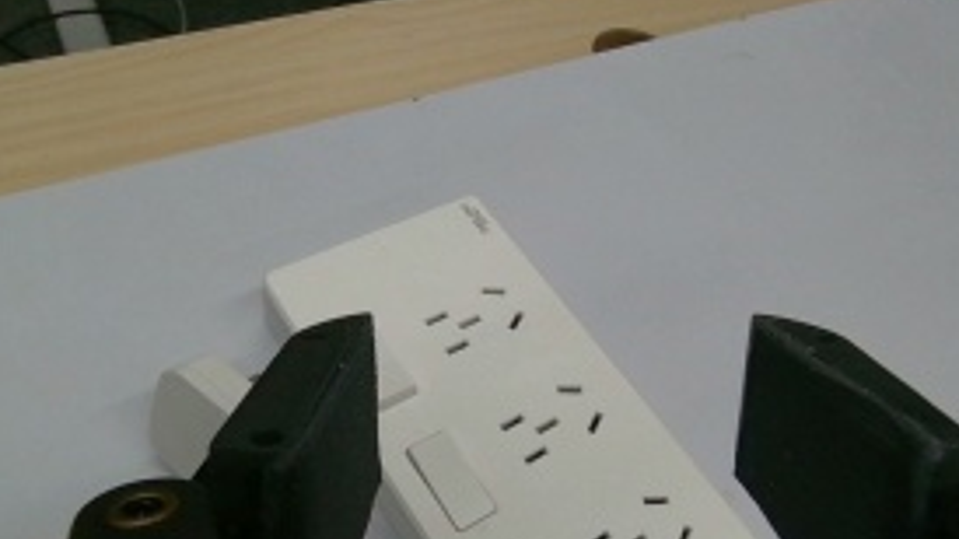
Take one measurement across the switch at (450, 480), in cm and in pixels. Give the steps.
Physical size ≈ 2.8 cm
Opposite edges: (423, 438), (476, 520)
Size in the image = sqrt((476 - 423)^2 + (520 - 438)^2) = 98 px
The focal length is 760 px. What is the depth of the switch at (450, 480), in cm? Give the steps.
Depth = focal length * physical size / size in the image = 760 * 2.8 / 98 = 21.7 cm
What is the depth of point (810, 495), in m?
0.09
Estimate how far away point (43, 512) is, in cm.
21.8
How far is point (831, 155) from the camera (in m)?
0.37
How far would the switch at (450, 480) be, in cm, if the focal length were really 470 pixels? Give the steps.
Depth = focal length * physical size / size in the image = 470 * 2.8 / 98 = 13.4 cm
